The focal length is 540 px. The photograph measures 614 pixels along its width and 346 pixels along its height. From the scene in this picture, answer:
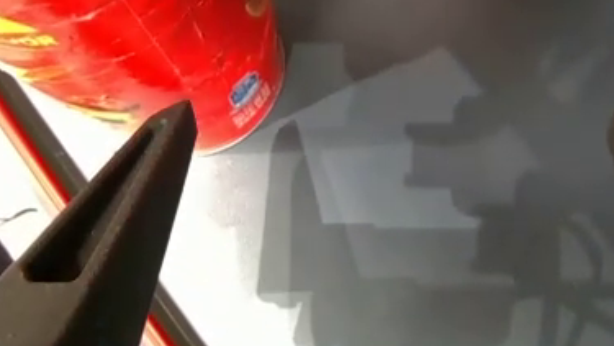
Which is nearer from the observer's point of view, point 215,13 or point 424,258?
point 215,13

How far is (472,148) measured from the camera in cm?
20.4

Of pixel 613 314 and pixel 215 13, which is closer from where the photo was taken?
pixel 215 13

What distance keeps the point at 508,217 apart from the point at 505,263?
0.017 meters

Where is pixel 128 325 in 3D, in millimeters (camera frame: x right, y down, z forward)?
(-28, 24, 91)

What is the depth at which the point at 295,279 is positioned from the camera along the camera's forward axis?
0.195 meters

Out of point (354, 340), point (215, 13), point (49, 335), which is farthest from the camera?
point (354, 340)

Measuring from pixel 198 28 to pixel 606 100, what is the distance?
0.176 meters

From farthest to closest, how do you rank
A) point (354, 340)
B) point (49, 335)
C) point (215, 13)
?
point (354, 340), point (215, 13), point (49, 335)

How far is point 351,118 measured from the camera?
0.670 ft

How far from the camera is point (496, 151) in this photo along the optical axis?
0.204 metres

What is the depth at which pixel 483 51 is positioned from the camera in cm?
20.9

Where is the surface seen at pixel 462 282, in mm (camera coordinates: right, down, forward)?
(58, 41, 196)

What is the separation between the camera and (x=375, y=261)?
0.196 m

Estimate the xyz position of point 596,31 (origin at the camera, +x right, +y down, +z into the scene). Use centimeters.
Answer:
(12.3, -6.0, 21.1)

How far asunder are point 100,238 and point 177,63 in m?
0.044

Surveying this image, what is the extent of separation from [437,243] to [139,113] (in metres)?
0.116

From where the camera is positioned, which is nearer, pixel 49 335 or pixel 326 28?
pixel 49 335

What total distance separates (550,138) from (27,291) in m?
0.188

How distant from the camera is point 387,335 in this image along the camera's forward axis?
0.631 feet

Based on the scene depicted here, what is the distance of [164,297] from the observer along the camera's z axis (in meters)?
0.193

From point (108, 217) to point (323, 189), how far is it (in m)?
0.114

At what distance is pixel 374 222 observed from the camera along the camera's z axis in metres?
0.198
